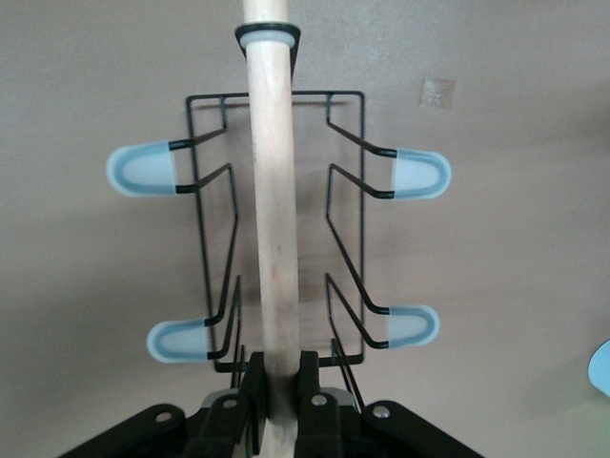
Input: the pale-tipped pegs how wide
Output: 2.3 centimeters
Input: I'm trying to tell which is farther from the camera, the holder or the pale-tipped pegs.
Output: the pale-tipped pegs
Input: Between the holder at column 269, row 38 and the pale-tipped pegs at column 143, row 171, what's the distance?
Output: 6.5 centimeters
